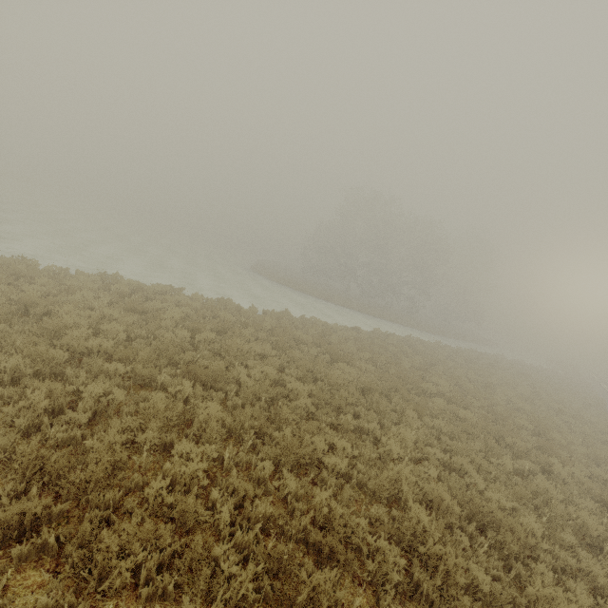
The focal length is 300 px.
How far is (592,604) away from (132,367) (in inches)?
367

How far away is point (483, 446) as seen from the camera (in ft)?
30.7

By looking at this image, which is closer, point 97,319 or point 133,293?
point 97,319

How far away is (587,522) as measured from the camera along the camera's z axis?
22.0 feet

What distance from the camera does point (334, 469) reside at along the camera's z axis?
19.7 feet

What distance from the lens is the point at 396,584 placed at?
4277mm

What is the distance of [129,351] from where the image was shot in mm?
7898

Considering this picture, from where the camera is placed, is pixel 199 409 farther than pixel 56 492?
Yes

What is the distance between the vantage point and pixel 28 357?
240 inches

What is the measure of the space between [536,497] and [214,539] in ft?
26.6

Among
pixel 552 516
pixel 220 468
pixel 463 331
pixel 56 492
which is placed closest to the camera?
pixel 56 492

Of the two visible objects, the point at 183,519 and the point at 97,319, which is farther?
the point at 97,319

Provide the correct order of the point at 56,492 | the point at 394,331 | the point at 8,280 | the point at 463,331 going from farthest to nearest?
the point at 463,331 > the point at 394,331 > the point at 8,280 > the point at 56,492

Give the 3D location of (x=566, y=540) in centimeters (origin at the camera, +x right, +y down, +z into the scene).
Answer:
(535, 481, 620)

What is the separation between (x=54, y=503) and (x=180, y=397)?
273 centimetres

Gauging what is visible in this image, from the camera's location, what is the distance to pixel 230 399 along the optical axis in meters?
7.73

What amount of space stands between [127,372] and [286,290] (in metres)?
25.8

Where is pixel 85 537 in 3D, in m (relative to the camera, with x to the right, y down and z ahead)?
(-2.51, 2.67, 3.48)

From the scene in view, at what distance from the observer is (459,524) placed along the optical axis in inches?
234

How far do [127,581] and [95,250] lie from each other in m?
22.9

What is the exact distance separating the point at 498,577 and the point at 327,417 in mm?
4114
